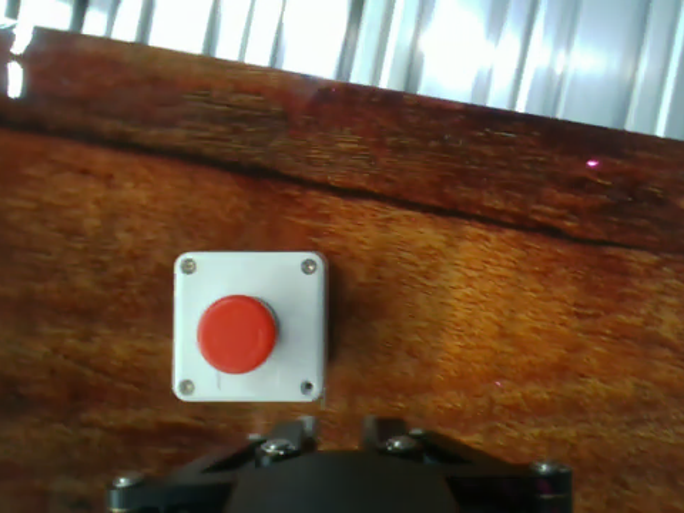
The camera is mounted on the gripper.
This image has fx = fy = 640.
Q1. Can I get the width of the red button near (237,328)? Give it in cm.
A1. Looks like 3.3 cm.

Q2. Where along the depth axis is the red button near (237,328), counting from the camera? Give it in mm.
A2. 279 mm from the camera.

